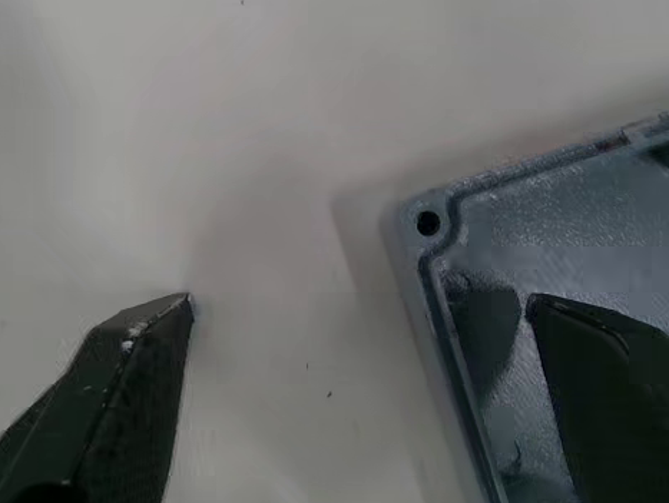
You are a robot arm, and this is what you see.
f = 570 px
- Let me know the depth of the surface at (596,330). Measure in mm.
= 80
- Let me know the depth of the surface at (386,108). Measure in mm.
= 103
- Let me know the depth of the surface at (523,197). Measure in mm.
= 106
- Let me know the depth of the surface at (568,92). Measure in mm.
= 107
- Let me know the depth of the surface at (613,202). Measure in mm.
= 108
